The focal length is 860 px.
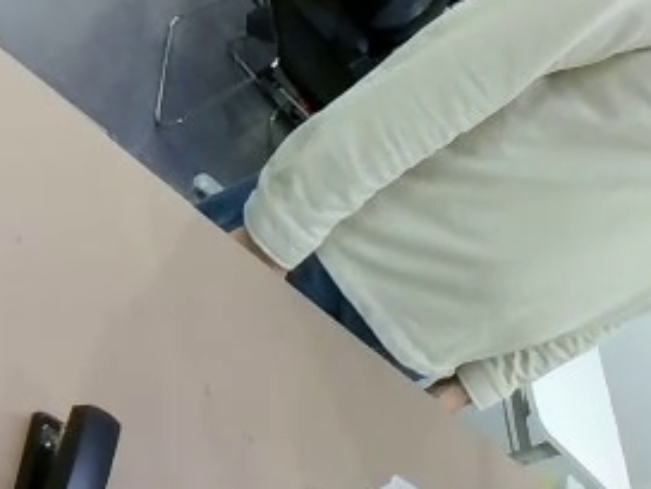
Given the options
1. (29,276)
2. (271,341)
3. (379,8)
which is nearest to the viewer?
(29,276)

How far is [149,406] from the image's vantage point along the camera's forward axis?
600mm

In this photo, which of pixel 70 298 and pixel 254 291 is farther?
pixel 254 291

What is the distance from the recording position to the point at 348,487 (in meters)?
0.79

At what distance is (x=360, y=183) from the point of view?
2.777ft

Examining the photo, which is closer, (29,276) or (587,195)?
(29,276)

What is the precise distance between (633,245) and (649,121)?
5.83 inches

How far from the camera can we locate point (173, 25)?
9.018 ft

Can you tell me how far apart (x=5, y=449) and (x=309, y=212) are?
44.6 centimetres

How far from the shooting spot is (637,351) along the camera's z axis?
3.59 metres

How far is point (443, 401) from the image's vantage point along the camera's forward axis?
107.5 centimetres

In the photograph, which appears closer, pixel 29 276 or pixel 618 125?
pixel 29 276

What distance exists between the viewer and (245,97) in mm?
2982

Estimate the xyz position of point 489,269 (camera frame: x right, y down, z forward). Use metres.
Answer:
(0.175, 0.025, 0.911)

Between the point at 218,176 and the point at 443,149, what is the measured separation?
1.79 metres

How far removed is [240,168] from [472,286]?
74.28 inches

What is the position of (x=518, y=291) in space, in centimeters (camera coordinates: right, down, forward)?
(21.0, 4.9, 92.5)

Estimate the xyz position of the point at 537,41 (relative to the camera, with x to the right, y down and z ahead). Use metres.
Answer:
(0.194, -0.189, 0.768)

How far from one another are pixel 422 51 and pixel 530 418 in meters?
1.01

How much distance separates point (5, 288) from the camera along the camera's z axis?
0.53m

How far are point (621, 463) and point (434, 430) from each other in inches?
40.55

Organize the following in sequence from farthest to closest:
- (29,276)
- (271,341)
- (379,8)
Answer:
1. (379,8)
2. (271,341)
3. (29,276)

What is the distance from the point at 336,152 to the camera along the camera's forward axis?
0.84 metres
